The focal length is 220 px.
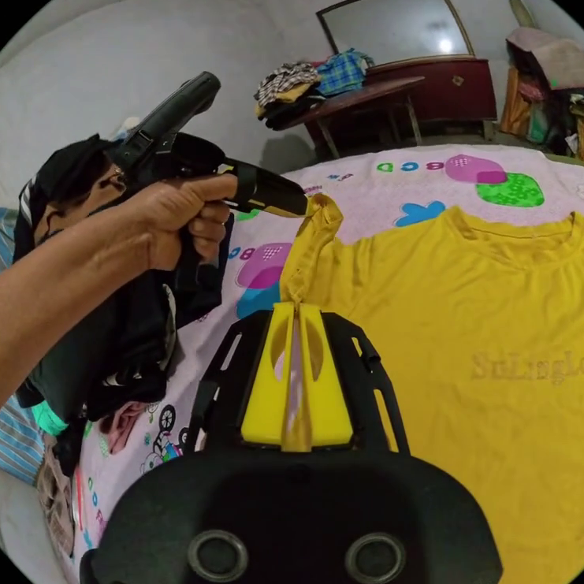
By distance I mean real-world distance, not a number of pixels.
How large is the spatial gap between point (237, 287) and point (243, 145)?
2011 millimetres

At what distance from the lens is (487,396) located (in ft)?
0.495

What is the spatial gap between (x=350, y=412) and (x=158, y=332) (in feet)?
1.242

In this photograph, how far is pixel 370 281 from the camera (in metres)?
0.308

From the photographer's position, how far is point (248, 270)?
0.498 m

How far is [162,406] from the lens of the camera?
363 mm

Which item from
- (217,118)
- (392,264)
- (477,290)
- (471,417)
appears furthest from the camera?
(217,118)

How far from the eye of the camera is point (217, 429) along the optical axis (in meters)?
0.057

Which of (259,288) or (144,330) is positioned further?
(259,288)

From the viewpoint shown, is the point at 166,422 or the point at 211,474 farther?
the point at 166,422

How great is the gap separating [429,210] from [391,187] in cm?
12.2

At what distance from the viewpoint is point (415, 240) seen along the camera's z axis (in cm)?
30.9

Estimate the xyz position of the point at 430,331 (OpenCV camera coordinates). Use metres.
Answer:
(0.161, 0.044, 0.224)

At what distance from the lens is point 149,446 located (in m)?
0.315

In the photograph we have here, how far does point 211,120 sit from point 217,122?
67 mm

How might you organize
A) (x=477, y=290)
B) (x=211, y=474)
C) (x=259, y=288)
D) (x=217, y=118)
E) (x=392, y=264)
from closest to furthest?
(x=211, y=474)
(x=477, y=290)
(x=392, y=264)
(x=259, y=288)
(x=217, y=118)

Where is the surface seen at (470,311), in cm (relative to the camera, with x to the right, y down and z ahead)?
(21.0, 2.1, 21.0)

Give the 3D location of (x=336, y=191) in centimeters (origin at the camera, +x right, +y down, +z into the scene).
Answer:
(11.3, -25.7, 52.6)

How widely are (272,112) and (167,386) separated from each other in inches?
62.76

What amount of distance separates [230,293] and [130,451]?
431 mm

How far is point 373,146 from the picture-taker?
2095mm

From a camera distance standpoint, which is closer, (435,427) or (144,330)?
(435,427)

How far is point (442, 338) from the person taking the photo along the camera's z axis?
0.697 ft
